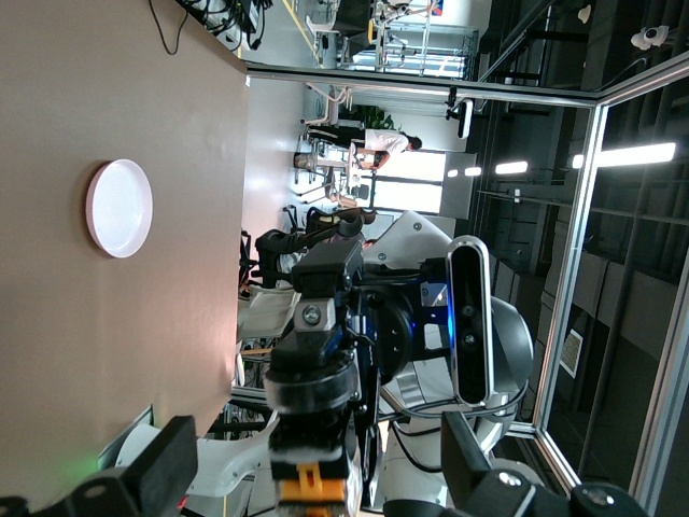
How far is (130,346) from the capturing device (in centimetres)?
88.6

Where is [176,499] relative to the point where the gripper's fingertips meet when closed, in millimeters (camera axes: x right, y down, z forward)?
(-45, 13, -32)

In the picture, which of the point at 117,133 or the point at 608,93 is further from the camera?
the point at 608,93

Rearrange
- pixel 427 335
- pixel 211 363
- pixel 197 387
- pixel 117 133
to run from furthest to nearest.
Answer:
pixel 211 363
pixel 197 387
pixel 117 133
pixel 427 335

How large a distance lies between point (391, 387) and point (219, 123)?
3.544ft

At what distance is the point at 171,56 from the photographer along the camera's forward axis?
93.0 centimetres

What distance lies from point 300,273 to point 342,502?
96 millimetres

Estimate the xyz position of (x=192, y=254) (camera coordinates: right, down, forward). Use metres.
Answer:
(-0.426, -0.023, 1.140)

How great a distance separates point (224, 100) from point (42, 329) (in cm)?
84.7

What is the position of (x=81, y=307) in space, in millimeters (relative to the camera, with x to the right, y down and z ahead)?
(-466, 78, 723)

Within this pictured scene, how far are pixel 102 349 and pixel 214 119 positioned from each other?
711 mm

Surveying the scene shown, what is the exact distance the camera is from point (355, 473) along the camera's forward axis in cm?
17.9

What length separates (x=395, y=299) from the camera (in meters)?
0.282

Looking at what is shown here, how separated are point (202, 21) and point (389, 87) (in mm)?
577

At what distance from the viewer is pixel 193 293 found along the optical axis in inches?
46.17

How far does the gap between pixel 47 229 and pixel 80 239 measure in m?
0.073

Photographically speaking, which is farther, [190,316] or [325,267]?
[190,316]

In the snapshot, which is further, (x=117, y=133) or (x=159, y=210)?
(x=159, y=210)

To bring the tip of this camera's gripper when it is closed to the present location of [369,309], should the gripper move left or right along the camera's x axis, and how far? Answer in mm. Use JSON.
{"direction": "right", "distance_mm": 25}

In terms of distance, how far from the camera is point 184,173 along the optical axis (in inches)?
41.34

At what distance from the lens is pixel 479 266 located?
10.53 inches

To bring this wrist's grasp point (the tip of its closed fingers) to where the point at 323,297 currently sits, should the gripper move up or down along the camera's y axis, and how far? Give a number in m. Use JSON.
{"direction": "up", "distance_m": 0.047}

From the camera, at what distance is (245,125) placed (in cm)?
145.1

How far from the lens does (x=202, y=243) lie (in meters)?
1.197

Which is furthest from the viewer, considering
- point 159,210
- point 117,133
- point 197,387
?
point 197,387

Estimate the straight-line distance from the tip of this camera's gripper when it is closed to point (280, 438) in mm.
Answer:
21

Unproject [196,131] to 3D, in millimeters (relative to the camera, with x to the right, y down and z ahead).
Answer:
(-396, -343, 1088)
